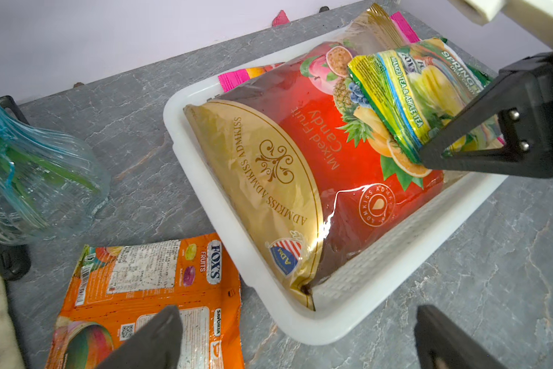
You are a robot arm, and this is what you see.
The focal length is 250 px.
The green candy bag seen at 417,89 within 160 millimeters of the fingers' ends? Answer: no
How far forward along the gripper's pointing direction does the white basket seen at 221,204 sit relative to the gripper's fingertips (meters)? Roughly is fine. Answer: about 0.11 meters
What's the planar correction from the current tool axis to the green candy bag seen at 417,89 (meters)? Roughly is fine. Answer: 0.11 meters right; 0.05 meters up
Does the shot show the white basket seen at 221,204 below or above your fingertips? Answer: above
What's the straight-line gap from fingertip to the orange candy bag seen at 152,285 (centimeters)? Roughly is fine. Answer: about 21 centimeters
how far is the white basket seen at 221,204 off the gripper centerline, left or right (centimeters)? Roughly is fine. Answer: 6 centimeters left
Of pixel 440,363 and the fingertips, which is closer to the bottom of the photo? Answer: pixel 440,363
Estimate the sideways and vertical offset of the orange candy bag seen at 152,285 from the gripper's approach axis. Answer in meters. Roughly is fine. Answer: 0.14 meters left; 0.11 meters down
